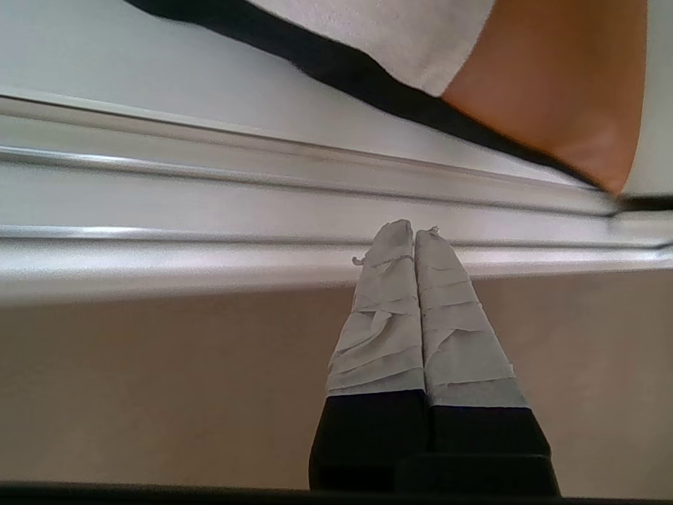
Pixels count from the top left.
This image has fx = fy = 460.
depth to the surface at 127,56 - 0.29 meters.
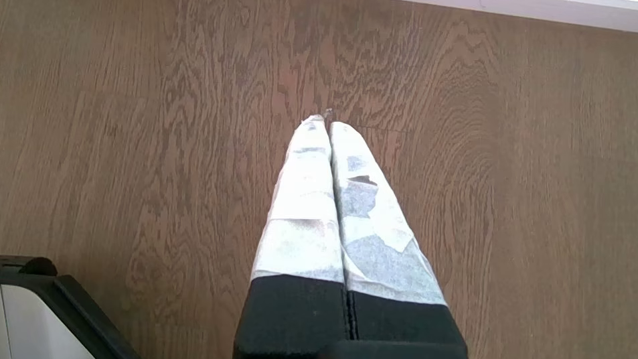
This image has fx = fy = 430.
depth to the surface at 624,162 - 0.73 meters.
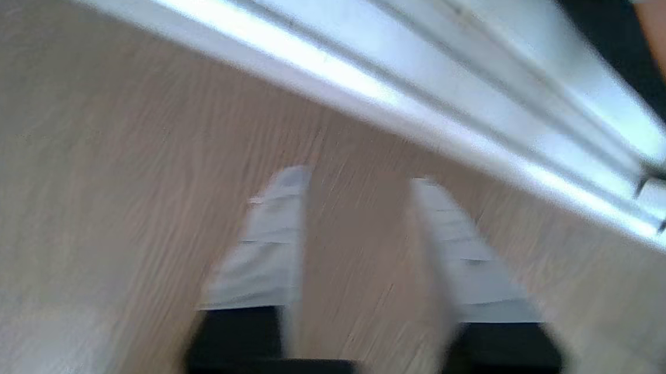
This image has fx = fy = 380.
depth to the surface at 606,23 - 0.28 meters.
